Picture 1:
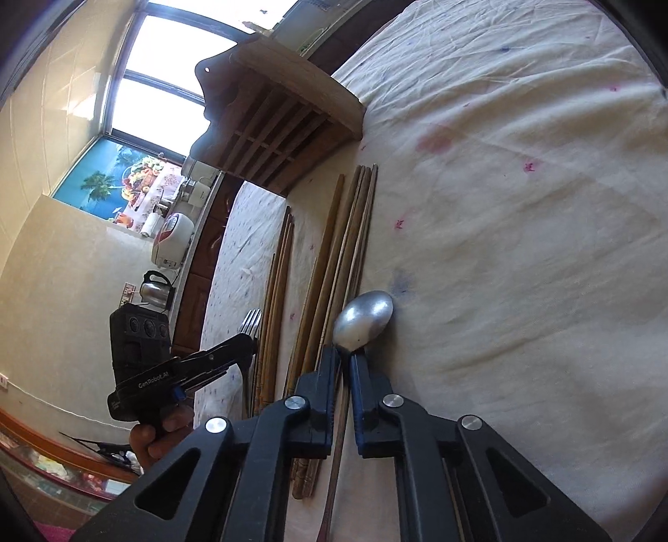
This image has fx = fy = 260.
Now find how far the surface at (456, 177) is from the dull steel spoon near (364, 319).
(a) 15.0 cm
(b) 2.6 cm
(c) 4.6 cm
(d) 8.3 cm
d

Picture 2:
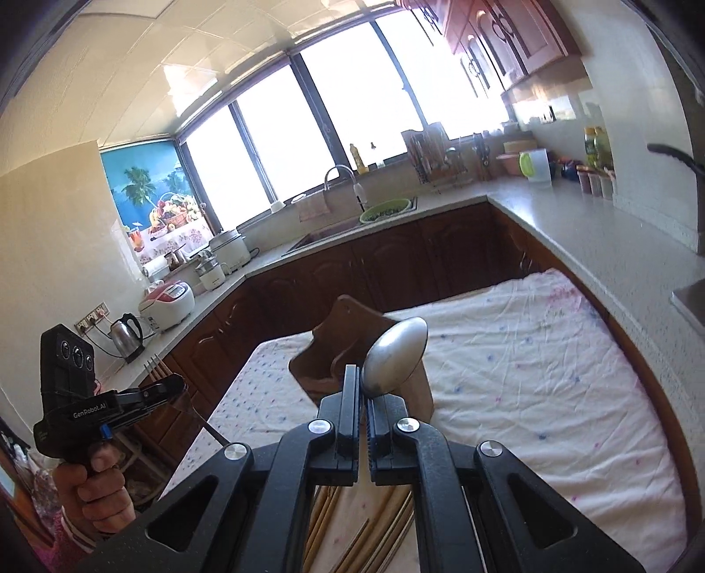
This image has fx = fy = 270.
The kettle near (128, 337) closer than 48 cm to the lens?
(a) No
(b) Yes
a

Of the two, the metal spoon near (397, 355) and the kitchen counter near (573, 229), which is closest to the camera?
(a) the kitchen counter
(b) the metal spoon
b

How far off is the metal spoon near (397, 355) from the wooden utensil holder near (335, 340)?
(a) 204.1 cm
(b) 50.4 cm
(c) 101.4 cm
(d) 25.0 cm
d

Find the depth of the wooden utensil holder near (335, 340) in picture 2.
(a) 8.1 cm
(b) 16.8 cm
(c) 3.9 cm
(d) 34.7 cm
d

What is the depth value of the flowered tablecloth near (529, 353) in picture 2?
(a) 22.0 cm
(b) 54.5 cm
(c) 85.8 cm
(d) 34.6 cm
d

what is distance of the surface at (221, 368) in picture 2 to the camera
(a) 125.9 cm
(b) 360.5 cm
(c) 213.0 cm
a

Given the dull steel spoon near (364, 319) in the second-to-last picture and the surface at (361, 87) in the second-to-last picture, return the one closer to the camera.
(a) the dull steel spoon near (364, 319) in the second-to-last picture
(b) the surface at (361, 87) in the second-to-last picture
a

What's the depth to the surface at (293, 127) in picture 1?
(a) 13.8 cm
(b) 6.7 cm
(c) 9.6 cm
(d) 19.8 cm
d

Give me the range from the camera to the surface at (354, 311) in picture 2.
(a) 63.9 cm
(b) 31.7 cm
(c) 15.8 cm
b

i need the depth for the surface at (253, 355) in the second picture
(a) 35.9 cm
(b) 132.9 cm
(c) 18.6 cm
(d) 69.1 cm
d

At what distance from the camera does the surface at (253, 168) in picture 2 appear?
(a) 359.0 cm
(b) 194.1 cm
b

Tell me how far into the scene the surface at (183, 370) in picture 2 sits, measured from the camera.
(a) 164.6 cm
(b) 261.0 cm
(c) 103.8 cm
c

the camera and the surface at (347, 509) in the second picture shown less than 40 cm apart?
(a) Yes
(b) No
a

